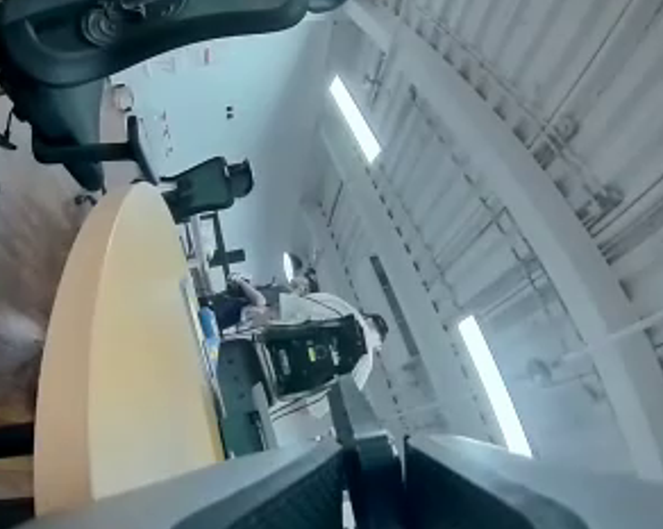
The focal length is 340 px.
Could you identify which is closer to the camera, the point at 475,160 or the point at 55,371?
the point at 55,371

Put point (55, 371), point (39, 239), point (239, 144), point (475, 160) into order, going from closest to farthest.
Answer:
1. point (55, 371)
2. point (39, 239)
3. point (475, 160)
4. point (239, 144)

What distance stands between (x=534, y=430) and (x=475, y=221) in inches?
71.14

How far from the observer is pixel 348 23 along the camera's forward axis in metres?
3.661

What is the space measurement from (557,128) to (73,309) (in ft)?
8.535

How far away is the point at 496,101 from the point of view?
239.2 cm

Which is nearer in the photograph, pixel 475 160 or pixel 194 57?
pixel 475 160

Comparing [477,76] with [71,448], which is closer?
[71,448]

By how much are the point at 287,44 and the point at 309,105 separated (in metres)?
0.964

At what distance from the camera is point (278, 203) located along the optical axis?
5.225 m

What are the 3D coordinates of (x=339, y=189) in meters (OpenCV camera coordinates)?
(0.124, -1.071, 4.860)

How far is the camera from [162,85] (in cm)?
337.8

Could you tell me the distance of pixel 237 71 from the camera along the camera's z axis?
12.025ft

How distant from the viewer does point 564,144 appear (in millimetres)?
1972

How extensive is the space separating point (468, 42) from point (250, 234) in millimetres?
4087

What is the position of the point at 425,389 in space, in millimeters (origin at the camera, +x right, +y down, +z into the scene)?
(1107, 1427, 3798)

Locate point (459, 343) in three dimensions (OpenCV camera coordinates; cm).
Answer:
(129.7, 78.5, 334.1)

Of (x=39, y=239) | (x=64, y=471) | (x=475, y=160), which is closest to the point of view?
(x=64, y=471)

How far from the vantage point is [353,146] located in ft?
14.990

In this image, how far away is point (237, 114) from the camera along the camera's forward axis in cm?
414.5

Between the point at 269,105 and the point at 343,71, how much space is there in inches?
42.46

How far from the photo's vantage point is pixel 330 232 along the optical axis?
16.580ft

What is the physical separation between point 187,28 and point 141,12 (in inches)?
6.27
